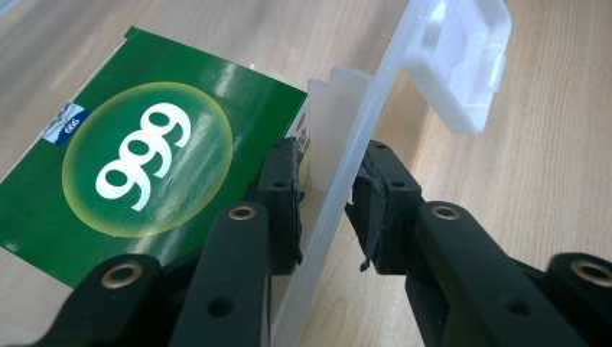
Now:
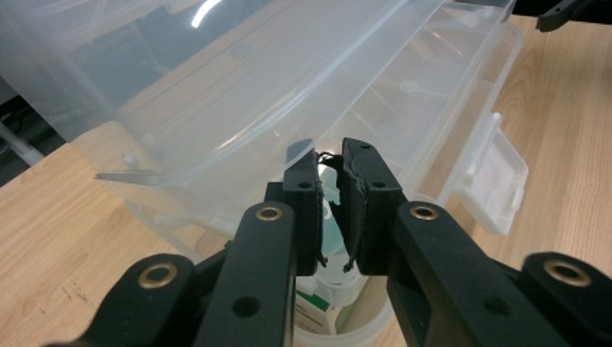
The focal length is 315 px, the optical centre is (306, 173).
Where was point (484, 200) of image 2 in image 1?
[449, 77]
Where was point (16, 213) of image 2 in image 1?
out of view
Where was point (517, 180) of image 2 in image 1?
[494, 43]
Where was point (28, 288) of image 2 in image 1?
out of view
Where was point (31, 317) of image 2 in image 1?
out of view
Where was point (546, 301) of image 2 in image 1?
on the gripper
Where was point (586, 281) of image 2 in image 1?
on the gripper
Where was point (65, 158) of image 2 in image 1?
out of view
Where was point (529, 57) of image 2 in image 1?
out of view
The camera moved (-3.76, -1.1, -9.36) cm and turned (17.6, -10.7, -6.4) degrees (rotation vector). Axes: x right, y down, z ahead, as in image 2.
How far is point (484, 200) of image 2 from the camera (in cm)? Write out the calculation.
In image 1: (449, 77)
Lens distortion: small
With the camera's turn undone = (449, 77) rotated by (-17.6, 10.7, 6.4) degrees = (525, 193)
Disparity in x = 525 - 484 = 41 px
Pixels from centre = 525 - 306 = 219 px
Depth = (focal length · move right - pixels from centre · move ahead) / disparity = (315 · (-3.76) - 219 · (-9.36)) / 41 = (-1184.4 - (-2049.84)) / 41 = 865.44 / 41 = 21.1 cm
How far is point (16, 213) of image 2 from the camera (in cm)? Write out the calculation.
In image 1: out of view, so can't triangulate
Estimated depth ≈ 34.4 cm
